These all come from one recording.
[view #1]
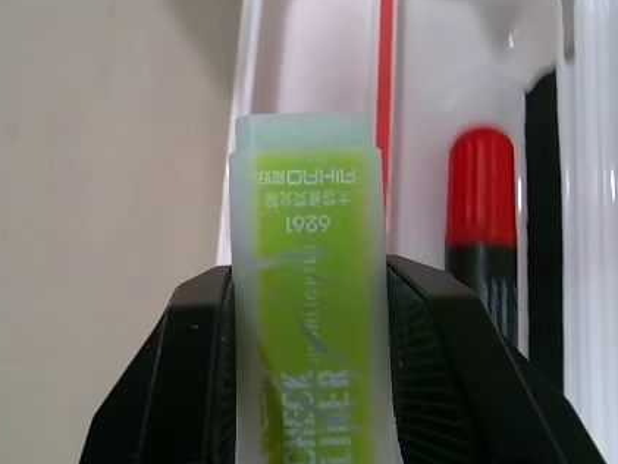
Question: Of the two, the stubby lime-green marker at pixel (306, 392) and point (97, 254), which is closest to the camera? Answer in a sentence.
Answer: Depth-wise, of the stubby lime-green marker at pixel (306, 392) and point (97, 254), the nearer is the stubby lime-green marker at pixel (306, 392).

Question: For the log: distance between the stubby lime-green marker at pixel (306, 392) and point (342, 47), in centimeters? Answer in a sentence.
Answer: The stubby lime-green marker at pixel (306, 392) and point (342, 47) are 12.3 cm apart.

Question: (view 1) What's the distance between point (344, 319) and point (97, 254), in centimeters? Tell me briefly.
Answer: The 3D distance between point (344, 319) and point (97, 254) comes to 9.1 cm.

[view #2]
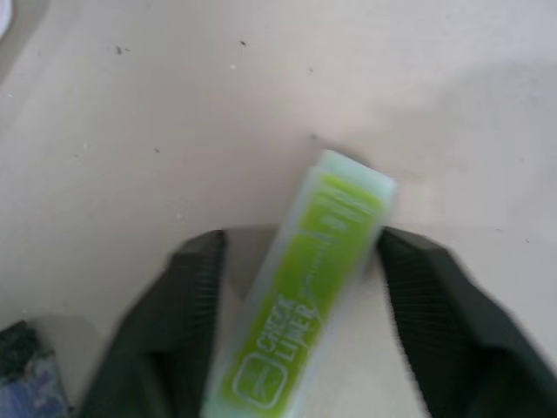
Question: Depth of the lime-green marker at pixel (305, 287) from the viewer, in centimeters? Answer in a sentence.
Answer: The picture puts the lime-green marker at pixel (305, 287) at a depth of 9.0 cm.

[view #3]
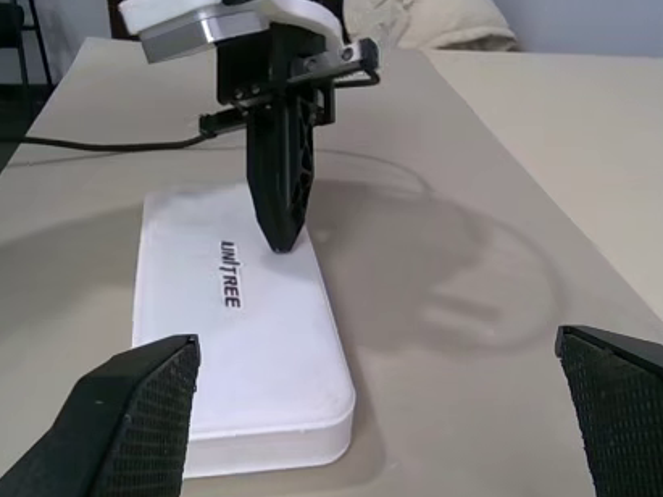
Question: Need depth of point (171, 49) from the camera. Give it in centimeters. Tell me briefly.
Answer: The distance between the lens and point (171, 49) is 27.2 cm.

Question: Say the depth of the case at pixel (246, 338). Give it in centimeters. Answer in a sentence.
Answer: From where the picture was taken, the case at pixel (246, 338) is about 27.1 cm away.

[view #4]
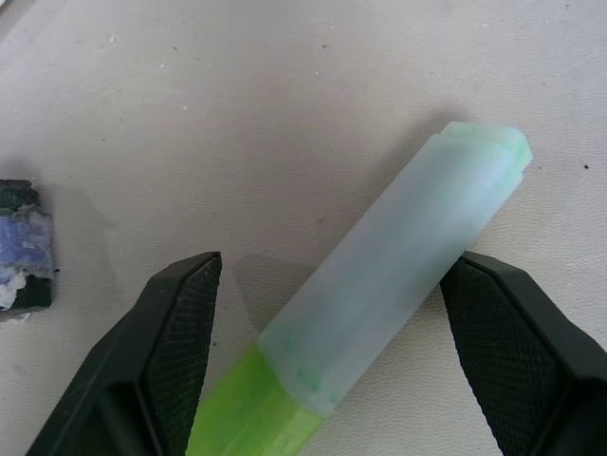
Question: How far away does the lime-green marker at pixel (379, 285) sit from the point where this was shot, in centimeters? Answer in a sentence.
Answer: The lime-green marker at pixel (379, 285) sits 8.6 cm from the camera.

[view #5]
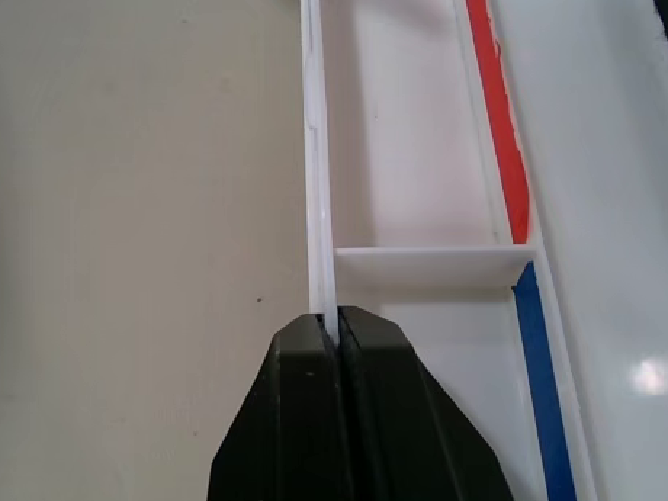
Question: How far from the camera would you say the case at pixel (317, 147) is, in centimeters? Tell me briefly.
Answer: The case at pixel (317, 147) sits 12.4 cm from the camera.

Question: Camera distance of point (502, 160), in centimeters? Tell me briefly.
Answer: Point (502, 160) is at a depth of 12.5 cm.

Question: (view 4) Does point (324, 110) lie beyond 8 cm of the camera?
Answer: yes

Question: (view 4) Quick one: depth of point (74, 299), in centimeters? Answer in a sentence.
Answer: The estimated depth of point (74, 299) from the camera is 11.4 cm.

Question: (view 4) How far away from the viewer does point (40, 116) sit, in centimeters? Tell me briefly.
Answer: The depth of point (40, 116) is 12.6 cm.

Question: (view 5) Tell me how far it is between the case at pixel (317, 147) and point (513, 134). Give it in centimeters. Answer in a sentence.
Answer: The estimated distance from point (513, 134) to the case at pixel (317, 147) is 4.2 cm.

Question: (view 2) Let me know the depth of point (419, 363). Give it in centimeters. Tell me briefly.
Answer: The scene depth at point (419, 363) is 7.5 cm.

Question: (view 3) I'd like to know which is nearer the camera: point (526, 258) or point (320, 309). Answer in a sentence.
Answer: Checking point (526, 258) against point (320, 309), the one with less depth is point (320, 309).

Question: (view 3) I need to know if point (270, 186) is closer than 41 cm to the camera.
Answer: yes

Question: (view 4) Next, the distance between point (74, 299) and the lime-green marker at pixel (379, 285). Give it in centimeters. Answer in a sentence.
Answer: The distance separating point (74, 299) and the lime-green marker at pixel (379, 285) is roughly 9.2 cm.

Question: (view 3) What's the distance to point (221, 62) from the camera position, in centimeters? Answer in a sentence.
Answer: The estimated depth of point (221, 62) from the camera is 31.9 cm.

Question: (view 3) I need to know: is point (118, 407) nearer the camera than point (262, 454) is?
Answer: yes

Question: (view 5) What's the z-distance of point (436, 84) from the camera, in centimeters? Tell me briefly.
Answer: Measured from the camera, point (436, 84) is 13.6 cm away.

